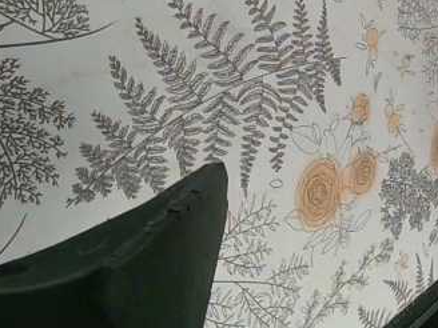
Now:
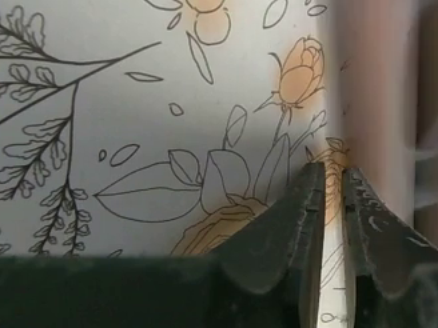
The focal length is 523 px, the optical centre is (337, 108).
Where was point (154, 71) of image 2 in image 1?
out of view
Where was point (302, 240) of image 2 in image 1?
on the gripper
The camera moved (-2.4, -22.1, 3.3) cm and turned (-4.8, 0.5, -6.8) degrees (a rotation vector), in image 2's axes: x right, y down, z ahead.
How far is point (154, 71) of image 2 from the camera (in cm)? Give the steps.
In image 1: out of view, so can't triangulate
Estimated depth: about 10.5 cm
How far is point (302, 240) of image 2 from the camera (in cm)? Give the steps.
In image 1: it moves with the camera, so can't triangulate
Estimated depth: about 9.8 cm
